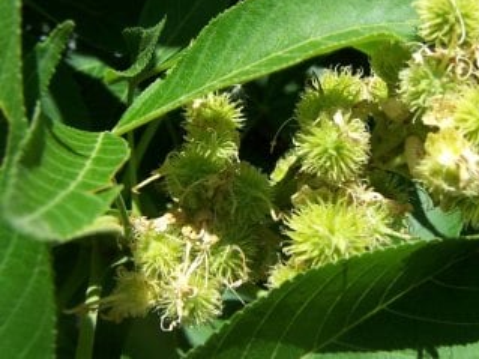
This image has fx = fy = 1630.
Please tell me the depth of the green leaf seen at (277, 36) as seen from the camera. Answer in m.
0.409 metres.

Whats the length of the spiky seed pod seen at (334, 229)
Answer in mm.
24 millimetres.

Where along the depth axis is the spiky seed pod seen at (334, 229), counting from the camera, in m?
0.395 metres.

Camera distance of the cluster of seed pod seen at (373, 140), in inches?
16.4 inches.

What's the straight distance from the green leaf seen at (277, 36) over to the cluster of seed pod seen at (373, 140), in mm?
37 millimetres.

